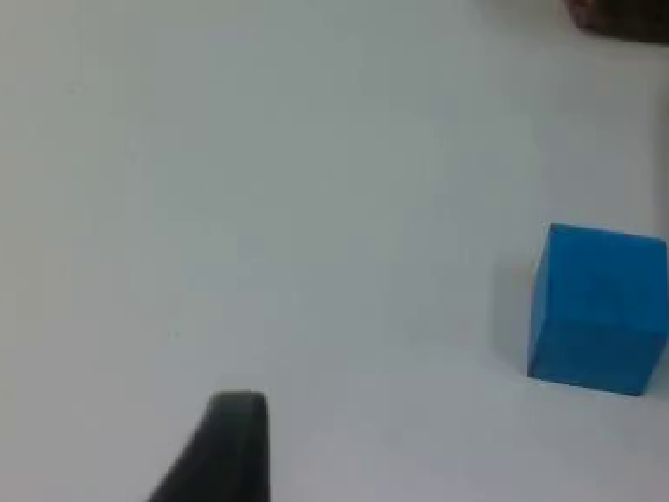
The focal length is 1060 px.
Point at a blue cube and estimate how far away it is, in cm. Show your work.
Pixel: (597, 307)
Edge pixels: (590, 388), (613, 232)
Size in pixels = √((613 − 590)² + (388 − 232)²) = 158 px
True size ≈ 6.7 cm
Distance from the camera = focal length × true size ÷ size in pixels = 1060 × 6.7 ÷ 158 = 44.9 cm
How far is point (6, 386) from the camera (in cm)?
45.7
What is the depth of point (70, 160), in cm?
54.7
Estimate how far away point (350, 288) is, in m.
0.492
